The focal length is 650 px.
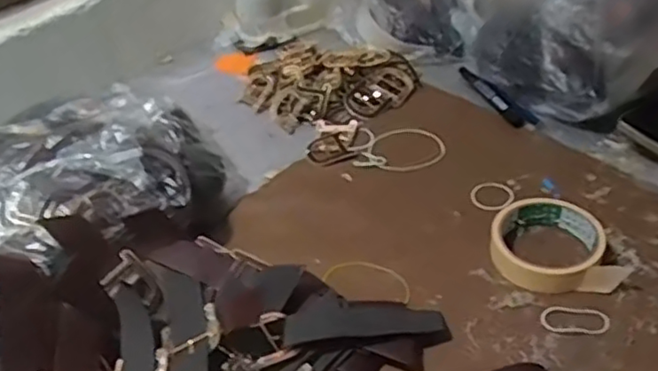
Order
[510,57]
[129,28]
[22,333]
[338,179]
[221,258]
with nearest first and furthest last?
[22,333] → [221,258] → [338,179] → [510,57] → [129,28]

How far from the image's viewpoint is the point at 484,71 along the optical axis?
779 millimetres

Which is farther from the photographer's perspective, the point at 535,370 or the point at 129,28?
the point at 129,28

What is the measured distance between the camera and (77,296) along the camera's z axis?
49.2cm

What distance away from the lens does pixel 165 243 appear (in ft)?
1.839

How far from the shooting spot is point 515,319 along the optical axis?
20.56 inches

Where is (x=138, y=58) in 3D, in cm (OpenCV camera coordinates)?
(-25.9, -17.3, 88.5)

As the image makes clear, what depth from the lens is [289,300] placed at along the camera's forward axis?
511 millimetres

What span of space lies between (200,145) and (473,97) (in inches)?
13.10

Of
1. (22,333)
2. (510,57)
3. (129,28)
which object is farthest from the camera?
(129,28)

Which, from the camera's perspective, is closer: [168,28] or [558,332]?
[558,332]

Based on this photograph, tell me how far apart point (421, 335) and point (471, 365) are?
1.69 inches

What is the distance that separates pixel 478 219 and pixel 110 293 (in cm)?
33.7

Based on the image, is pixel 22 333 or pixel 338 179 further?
pixel 338 179

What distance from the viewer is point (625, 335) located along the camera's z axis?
50.4cm

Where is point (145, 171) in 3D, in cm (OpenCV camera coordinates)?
(-16.0, -1.2, 57.0)

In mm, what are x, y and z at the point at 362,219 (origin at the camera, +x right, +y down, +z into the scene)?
(31, 32, 609)

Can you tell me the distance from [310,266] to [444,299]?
0.124 meters

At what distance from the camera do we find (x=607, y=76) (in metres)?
0.664

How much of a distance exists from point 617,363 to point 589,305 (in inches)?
2.12

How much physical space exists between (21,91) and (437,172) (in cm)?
50.0

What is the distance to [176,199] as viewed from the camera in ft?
1.889

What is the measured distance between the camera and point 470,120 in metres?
0.742
